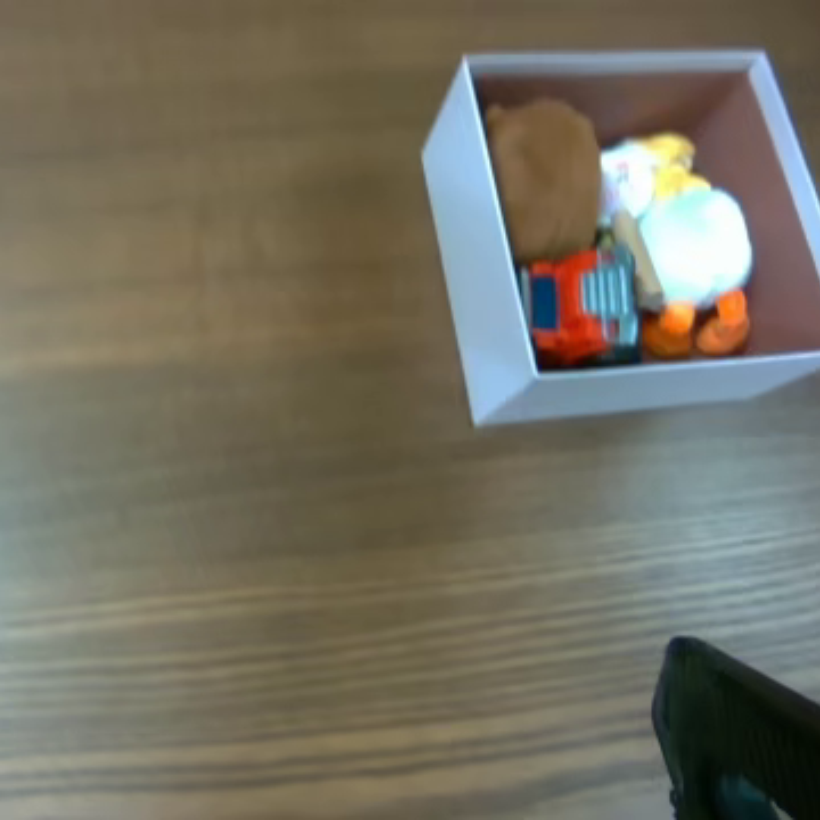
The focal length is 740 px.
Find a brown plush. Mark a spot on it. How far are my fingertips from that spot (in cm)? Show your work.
Where the fingertips would meet: at (299, 674), depth ≈ 9.5 cm
Brown plush: at (540, 133), depth ≈ 40.4 cm
Ahead = object depth - fingertip depth = 40.4 - 9.5 = 30.9 cm
Right of the fingertips ≈ 12.9 cm
Down from the fingertips ≈ -18.7 cm
Distance = √(ahead² + right² + down²) = √(30.9² + 12.9² + (-18.7)²) = 38.4 cm
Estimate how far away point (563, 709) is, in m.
0.408
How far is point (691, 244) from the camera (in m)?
0.420
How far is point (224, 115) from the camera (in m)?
0.488
